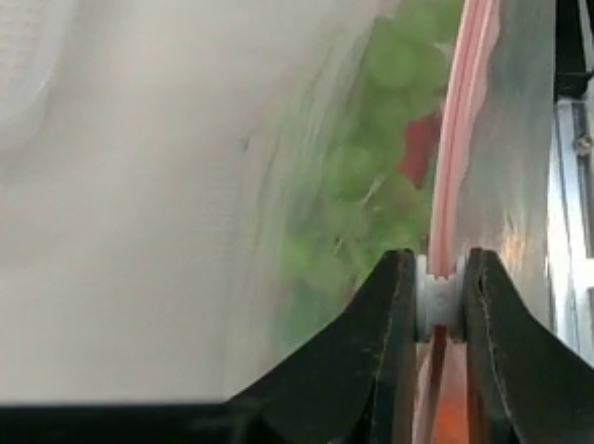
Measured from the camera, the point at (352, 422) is 0.071 meters away.
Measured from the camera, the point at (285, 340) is 0.421 meters away.
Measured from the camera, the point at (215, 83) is 0.479 meters away.
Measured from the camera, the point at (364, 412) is 0.077 meters away.
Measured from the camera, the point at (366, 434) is 0.073 meters away.
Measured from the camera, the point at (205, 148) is 0.466 meters away.
